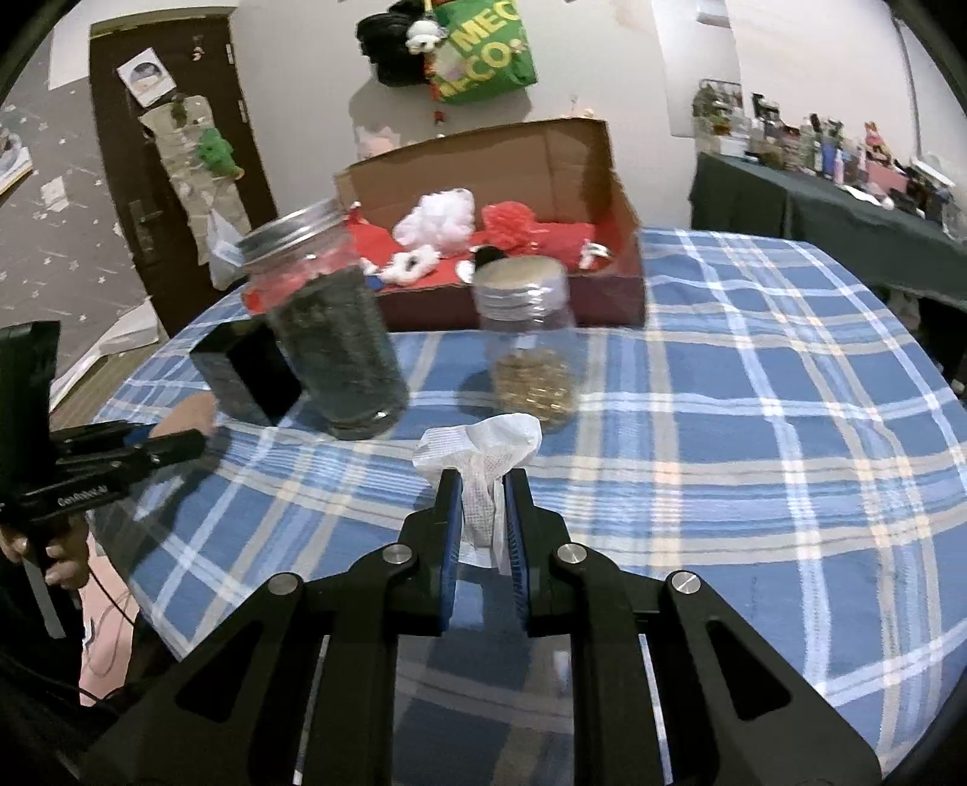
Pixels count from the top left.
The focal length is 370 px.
Prompt: Check this for me: is the small round container at column 535, row 356 narrower than 0.02 m? Reply YES or NO.
Response: NO

Prompt: Someone wants to drag the blue plaid cloth at column 770, row 440 to the white cotton wad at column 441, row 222. Do they drag it right or left in the picture?
Response: left

Prompt: Is the blue plaid cloth at column 770, row 440 to the right of the box at column 555, row 167 or to the left of it, in the image?
Response: right

Prompt: Direction check: does moving the blue plaid cloth at column 770, row 440 to the small round container at column 535, row 356 mean going left or right in the image?
Response: left

Prompt: So to get the white cotton wad to the blue plaid cloth at column 770, row 440, are we moving it closer to the camera or farther from the camera?
Response: closer

Prompt: Okay, so there's the small round container at column 535, row 356. Is the box at column 555, row 167 farther from the camera than that, or closer?
Response: farther

